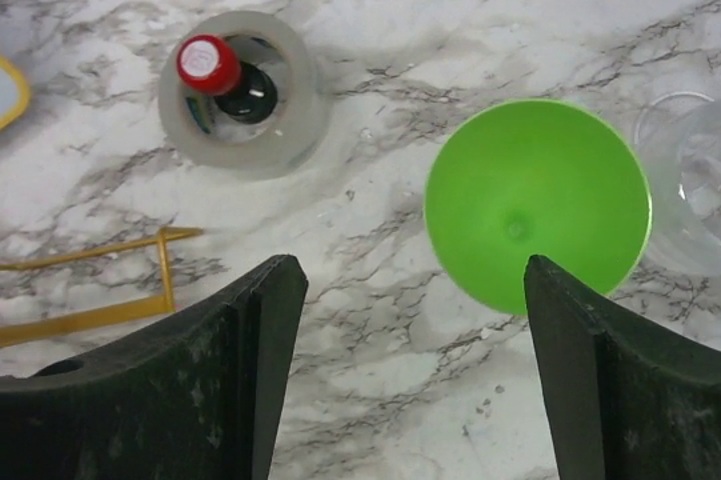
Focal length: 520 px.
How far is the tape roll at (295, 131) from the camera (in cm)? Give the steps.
True span: about 11.4 cm
Edge pixels: (161, 72), (328, 111)
Span in pixels = sqrt((328 - 161)^2 + (111 - 72)^2) = 171 px
Distance = focal length * true span / span in pixels = 520 * 11.4 / 171 = 34.7 cm
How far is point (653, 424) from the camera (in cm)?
6.1
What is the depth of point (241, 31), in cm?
34.8
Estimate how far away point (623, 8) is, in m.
0.369
